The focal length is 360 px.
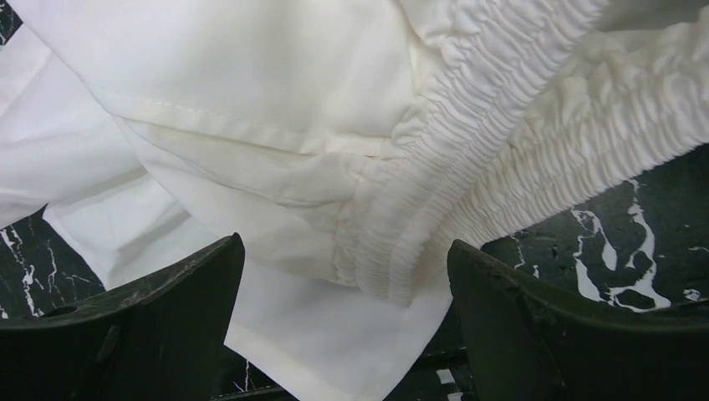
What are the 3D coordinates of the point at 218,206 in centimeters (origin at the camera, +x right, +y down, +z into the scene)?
(-6.8, 0.1, 18.8)

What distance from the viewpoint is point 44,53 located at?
0.760 ft

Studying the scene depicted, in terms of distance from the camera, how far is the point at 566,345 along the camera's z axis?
0.067 meters

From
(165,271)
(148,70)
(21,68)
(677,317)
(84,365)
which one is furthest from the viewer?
(21,68)

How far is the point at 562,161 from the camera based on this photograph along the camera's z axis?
140 mm

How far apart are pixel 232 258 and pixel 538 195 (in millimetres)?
126

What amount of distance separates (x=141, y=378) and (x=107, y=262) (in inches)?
8.79

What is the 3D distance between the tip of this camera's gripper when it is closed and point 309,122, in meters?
0.055

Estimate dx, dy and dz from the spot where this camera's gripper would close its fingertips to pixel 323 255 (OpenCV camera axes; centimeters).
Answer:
(-1.0, 0.8, 3.1)

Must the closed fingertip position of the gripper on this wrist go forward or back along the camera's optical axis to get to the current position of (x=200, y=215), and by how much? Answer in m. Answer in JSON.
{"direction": "forward", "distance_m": 0.042}

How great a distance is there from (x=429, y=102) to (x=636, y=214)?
13.2cm

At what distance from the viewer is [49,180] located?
239mm

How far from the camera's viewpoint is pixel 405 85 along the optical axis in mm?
144

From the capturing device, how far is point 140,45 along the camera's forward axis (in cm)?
13.6

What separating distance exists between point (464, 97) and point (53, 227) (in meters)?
0.301

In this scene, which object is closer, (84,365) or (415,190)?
(84,365)

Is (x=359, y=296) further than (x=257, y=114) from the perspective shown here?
Yes

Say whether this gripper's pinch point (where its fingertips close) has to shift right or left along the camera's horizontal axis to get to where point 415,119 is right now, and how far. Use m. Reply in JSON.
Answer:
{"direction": "right", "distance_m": 0.030}

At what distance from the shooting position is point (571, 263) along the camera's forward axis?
0.642 feet

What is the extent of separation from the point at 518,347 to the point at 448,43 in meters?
0.101

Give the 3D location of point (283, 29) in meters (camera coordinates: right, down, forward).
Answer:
(-0.025, -0.069, 0.142)

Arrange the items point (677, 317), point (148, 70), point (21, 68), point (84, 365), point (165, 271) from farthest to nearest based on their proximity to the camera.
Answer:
1. point (21, 68)
2. point (677, 317)
3. point (148, 70)
4. point (165, 271)
5. point (84, 365)

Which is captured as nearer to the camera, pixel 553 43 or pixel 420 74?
pixel 553 43

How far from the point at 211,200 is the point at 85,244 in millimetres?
140

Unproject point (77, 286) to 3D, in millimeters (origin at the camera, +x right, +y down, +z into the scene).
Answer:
(-226, 69, 298)

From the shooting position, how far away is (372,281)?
0.183 meters

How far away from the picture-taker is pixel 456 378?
0.750 feet
